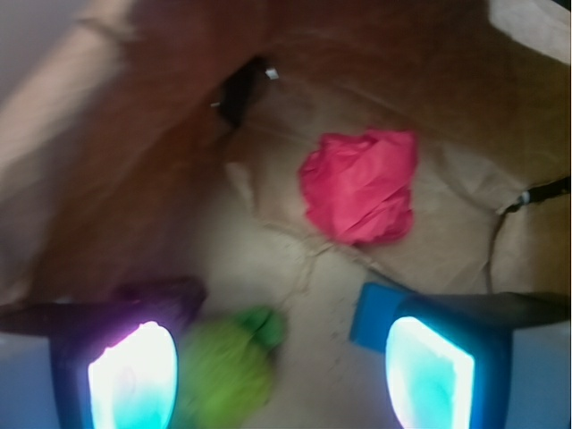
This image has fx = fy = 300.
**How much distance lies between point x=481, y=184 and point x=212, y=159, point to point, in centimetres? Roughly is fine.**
Approx. 15 cm

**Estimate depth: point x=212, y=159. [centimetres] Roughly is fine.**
Approx. 17 cm

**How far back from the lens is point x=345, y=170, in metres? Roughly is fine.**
Approx. 0.12 m

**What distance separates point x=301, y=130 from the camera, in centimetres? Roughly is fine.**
Approx. 17 cm

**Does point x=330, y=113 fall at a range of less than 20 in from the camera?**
Yes

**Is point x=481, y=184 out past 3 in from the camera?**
Yes

